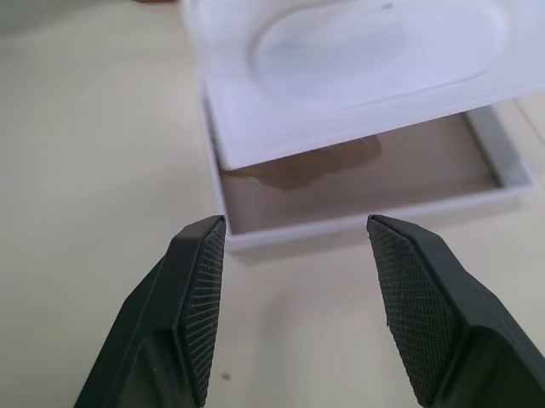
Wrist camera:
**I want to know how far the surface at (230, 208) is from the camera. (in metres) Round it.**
Roughly 0.14 meters.

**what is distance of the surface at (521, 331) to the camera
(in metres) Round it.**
I'd say 0.06 meters.

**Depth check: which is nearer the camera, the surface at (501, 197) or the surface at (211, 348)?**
The surface at (211, 348) is nearer.

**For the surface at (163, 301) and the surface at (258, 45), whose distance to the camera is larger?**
The surface at (258, 45) is farther.

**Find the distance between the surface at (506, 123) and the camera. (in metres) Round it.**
It's roughly 0.17 meters from the lens.

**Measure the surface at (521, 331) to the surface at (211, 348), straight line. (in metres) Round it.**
Roughly 0.06 meters in a straight line.

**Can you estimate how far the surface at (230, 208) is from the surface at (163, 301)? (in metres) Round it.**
Around 0.08 meters.

